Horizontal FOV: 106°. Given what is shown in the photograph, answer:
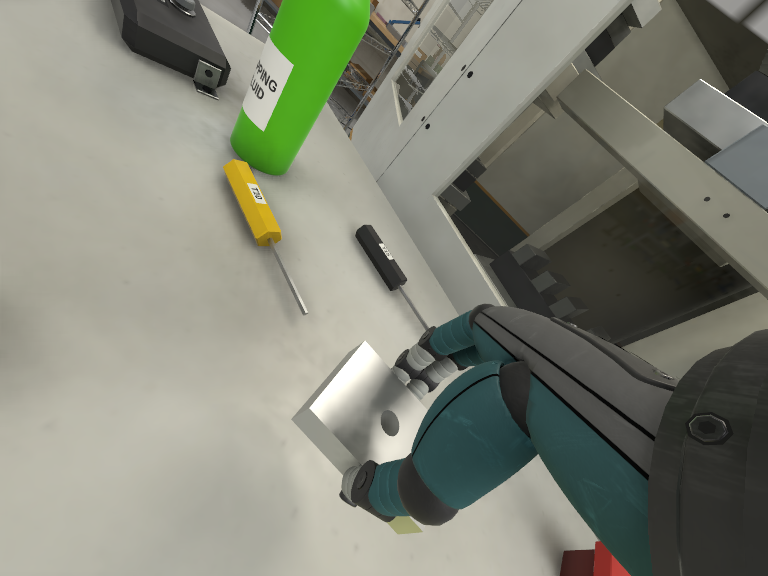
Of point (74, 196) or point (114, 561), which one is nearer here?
point (114, 561)

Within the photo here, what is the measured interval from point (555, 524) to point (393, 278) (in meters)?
0.319

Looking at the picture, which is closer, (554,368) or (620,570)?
(554,368)

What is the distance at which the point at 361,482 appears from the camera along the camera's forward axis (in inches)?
4.00

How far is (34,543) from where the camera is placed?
11.0 centimetres

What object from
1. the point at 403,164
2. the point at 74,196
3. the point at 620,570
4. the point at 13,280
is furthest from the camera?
the point at 403,164

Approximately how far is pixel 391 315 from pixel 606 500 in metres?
0.289

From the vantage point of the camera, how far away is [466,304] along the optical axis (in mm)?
605

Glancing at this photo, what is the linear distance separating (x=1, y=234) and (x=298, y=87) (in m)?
0.231

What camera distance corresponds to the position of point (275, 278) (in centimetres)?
25.7

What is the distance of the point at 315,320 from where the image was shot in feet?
0.848

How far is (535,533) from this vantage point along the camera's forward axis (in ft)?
0.929

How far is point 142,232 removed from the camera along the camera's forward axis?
0.670 feet

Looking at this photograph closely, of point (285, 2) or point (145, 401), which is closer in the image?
point (145, 401)

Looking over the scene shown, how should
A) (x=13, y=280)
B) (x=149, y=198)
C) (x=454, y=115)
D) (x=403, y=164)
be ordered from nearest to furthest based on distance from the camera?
(x=13, y=280) < (x=149, y=198) < (x=454, y=115) < (x=403, y=164)

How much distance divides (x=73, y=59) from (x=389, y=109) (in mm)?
983

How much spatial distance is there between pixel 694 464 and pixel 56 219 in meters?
0.281

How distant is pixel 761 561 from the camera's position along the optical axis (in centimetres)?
2.5

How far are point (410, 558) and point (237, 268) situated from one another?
0.246 meters

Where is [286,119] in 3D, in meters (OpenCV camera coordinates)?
(-0.097, -0.168, 0.288)

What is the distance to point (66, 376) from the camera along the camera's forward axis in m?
0.141

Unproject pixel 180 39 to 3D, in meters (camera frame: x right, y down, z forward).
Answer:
(-0.220, -0.269, 0.312)

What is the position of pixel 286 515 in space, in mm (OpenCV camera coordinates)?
(-56, 130, 165)
